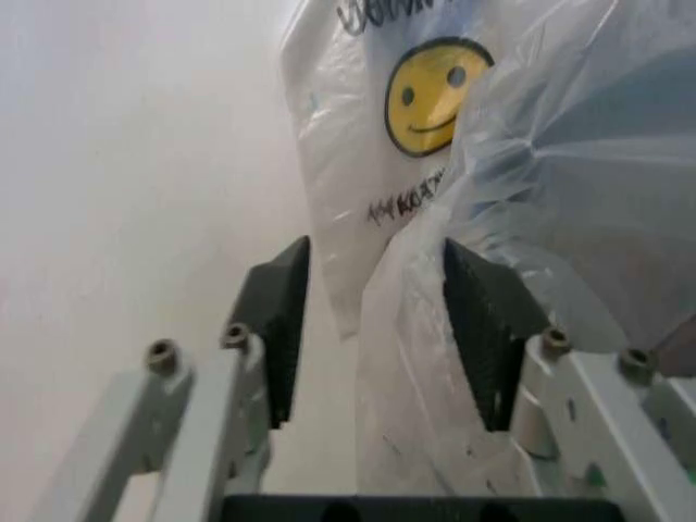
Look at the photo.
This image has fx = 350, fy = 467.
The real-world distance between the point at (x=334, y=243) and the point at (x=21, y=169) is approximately 29 cm.
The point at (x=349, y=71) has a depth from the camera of 35 cm.
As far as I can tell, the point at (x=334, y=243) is 39 cm from the camera.
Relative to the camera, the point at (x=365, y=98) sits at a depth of 36 cm.
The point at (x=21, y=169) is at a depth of 31 cm.
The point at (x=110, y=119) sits 32 cm from the camera.
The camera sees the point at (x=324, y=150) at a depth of 37 cm.
